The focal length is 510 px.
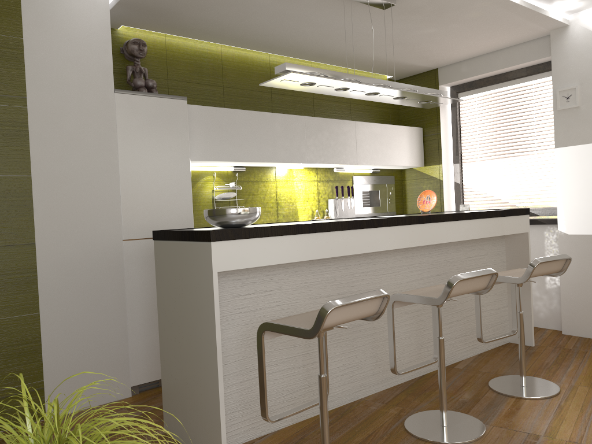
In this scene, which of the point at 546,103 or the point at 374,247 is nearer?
the point at 374,247

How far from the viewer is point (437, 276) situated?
3.75 metres

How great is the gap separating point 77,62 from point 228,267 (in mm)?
1870

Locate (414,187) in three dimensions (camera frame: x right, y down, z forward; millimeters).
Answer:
(1351, -400, 5860)

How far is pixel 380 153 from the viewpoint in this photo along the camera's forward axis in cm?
527

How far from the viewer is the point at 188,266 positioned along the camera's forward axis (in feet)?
8.36

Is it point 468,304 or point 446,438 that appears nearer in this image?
point 446,438

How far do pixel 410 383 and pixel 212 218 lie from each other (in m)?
1.81

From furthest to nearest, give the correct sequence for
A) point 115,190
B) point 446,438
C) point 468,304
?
1. point 468,304
2. point 115,190
3. point 446,438

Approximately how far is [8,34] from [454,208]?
14.6 feet

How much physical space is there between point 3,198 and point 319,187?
2.94 meters

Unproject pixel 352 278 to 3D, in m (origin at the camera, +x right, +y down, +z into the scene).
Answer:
(0.35, 0.35, 3.21)

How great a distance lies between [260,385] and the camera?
7.28ft

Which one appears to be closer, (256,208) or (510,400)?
(256,208)

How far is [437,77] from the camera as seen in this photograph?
18.2ft

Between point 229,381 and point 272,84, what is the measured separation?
1749 millimetres

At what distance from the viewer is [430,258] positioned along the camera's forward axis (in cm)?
370

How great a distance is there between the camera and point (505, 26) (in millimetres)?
4317

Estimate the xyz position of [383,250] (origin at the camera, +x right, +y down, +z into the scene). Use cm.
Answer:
(53, 17, 309)

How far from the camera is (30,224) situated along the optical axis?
3109 millimetres

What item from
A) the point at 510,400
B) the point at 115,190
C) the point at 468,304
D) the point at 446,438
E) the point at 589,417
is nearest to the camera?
the point at 446,438

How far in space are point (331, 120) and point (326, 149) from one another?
29 centimetres

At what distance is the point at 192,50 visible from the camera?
433 centimetres
